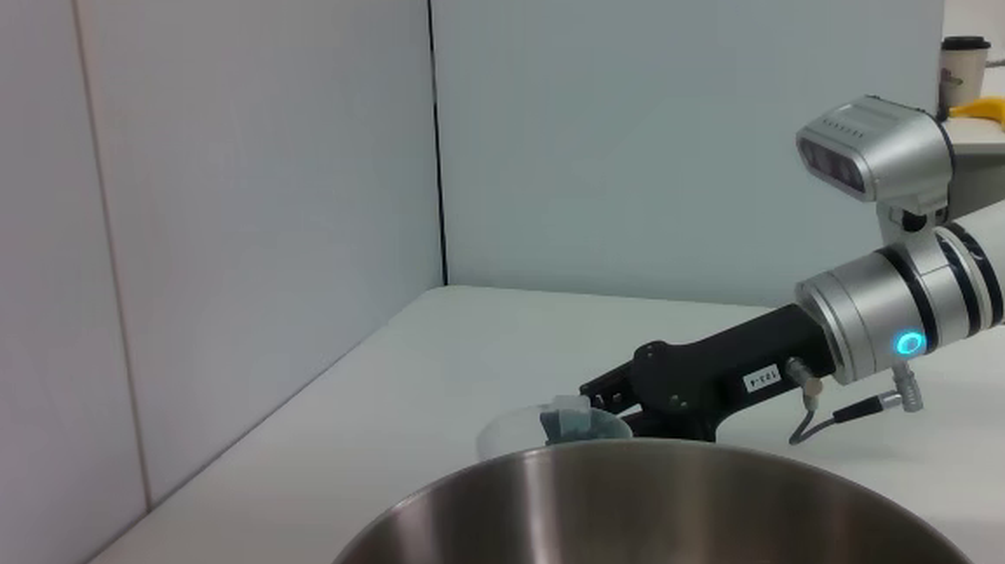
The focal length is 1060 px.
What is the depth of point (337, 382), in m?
0.737
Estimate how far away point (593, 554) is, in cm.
41.7
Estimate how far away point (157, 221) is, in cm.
56.2
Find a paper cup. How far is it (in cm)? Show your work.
Location: (964, 65)
Endpoints: (963, 102), (966, 36)
Size in the image = √((966 − 963)² + (102 − 36)²) = 66 px
True size ≈ 11.4 cm
Distance from the camera = focal length × true size ÷ size in the image = 1060 × 11.4 ÷ 66 = 183.1 cm
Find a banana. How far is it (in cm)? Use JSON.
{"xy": [993, 115], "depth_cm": 186.7}
